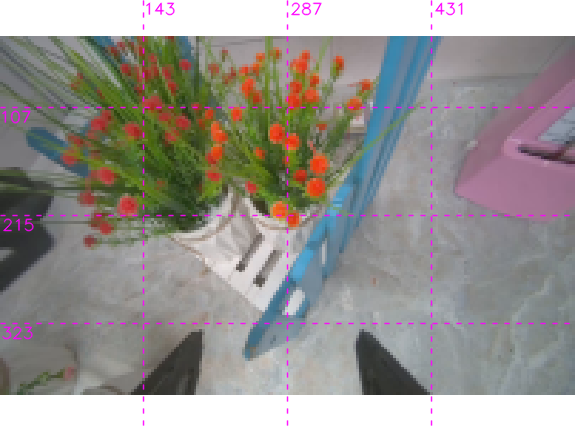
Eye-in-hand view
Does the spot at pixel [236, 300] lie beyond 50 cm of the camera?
no

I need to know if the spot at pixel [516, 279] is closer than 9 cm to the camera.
no

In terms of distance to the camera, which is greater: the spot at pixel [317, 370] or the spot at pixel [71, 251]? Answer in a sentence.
The spot at pixel [71, 251], it's more distant.

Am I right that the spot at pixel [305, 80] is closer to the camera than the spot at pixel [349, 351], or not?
yes

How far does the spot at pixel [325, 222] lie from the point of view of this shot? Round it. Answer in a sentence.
It's 13 cm away.

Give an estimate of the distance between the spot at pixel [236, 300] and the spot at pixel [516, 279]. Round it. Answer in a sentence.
They're about 32 cm apart.

